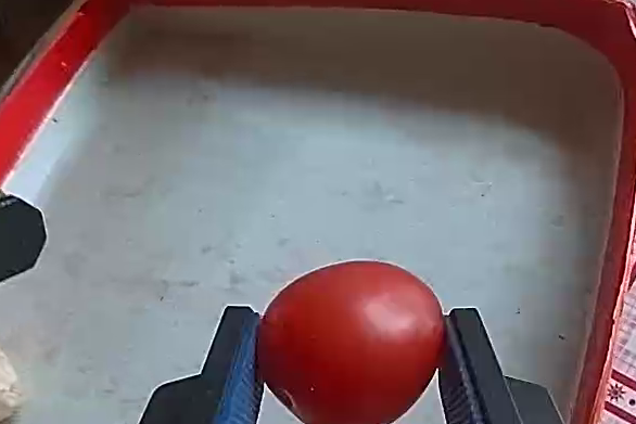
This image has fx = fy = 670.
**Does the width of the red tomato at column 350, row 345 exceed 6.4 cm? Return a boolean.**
False

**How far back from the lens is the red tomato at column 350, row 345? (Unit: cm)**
Roughly 10.7 cm

